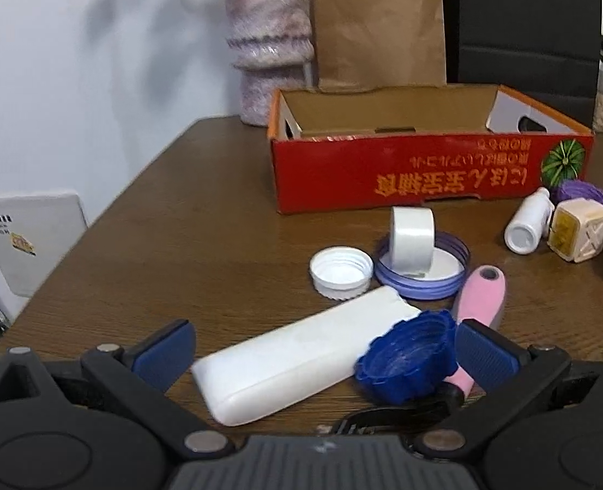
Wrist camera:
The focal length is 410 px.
The depth of pixel (500,280) is 240 millimeters.
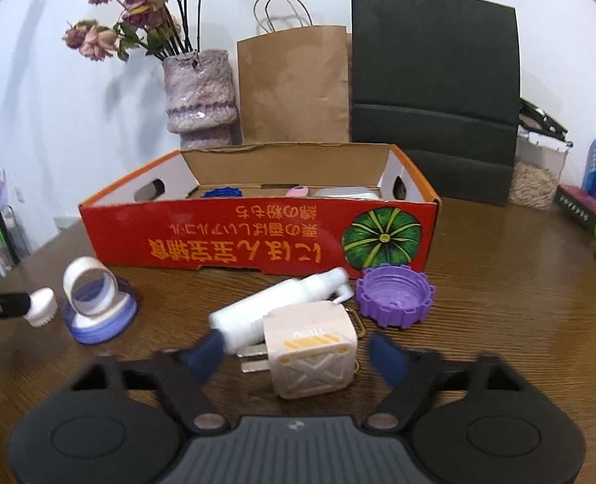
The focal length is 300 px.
The depth of pixel (65,315) is 184 millimeters.
